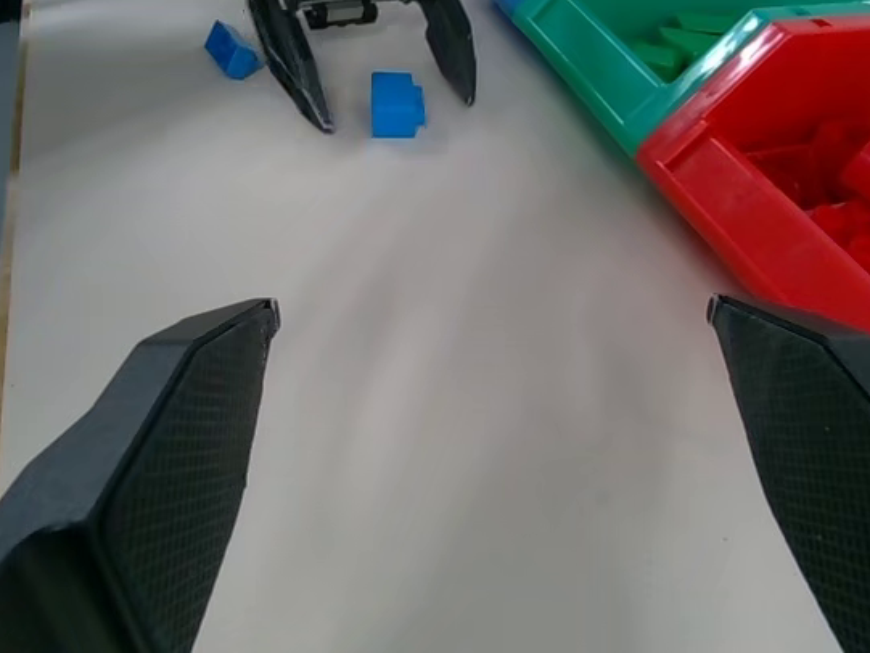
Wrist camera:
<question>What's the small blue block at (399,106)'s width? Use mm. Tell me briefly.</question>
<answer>Around 22 mm, I'd say.</answer>
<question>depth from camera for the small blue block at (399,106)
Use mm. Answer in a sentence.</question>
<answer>That's 271 mm.</answer>
